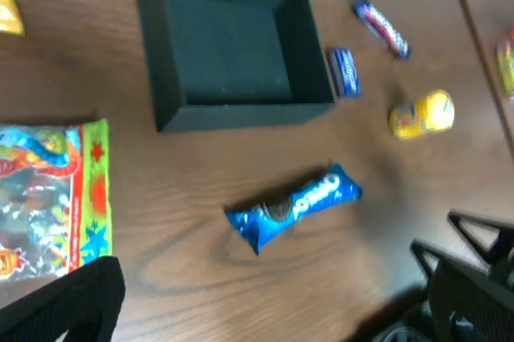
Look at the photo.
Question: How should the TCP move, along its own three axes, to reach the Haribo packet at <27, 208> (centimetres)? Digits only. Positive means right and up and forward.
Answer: [-19.6, -8.1, 14.8]

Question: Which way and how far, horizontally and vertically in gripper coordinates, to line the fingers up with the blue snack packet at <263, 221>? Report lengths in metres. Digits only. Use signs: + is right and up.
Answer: [-0.011, -0.148]

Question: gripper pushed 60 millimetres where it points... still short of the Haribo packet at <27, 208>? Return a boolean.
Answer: True

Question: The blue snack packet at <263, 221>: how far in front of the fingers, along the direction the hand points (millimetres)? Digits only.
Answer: 221

